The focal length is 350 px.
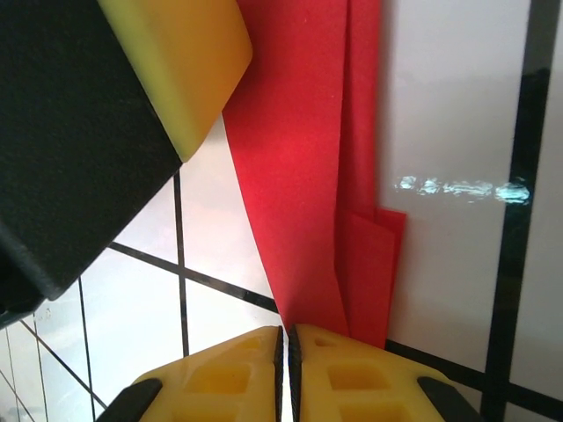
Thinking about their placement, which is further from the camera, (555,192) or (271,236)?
(271,236)

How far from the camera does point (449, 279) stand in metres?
0.07

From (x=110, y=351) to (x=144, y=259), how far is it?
0.07 m

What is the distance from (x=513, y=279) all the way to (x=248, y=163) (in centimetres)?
6.5

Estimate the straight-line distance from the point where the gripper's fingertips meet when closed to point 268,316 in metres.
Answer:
0.01

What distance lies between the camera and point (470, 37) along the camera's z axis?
6.0cm

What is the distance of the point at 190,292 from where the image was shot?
0.13 meters

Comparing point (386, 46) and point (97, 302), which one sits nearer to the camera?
point (386, 46)

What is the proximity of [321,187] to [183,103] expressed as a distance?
0.118 feet

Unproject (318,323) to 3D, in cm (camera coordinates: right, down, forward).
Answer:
(0.9, 2.7, 8.8)

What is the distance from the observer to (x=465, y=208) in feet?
0.21

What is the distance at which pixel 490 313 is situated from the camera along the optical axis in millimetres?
64

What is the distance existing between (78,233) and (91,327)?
163mm

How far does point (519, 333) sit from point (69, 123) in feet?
0.28

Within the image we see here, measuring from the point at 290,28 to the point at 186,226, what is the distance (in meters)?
0.07

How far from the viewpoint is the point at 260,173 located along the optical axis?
92 millimetres

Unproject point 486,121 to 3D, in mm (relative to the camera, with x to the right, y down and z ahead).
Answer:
(36, -16, 61)

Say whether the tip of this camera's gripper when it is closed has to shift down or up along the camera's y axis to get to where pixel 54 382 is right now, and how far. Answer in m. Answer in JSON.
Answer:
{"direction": "down", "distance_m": 0.091}

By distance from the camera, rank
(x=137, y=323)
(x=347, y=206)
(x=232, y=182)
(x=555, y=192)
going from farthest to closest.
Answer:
1. (x=137, y=323)
2. (x=232, y=182)
3. (x=347, y=206)
4. (x=555, y=192)

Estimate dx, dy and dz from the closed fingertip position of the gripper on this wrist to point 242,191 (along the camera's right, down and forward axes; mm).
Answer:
(-13, -41, 5)

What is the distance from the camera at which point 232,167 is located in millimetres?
103

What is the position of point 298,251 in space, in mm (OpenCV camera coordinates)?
(4, 9, 88)

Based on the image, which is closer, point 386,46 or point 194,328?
point 386,46

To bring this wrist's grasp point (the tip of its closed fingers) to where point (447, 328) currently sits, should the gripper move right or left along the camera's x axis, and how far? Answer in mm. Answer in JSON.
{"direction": "right", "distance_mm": 32}

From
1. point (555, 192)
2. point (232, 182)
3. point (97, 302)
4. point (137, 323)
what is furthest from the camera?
point (97, 302)

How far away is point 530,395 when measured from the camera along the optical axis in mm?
62

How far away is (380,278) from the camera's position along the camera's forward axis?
3.00 inches
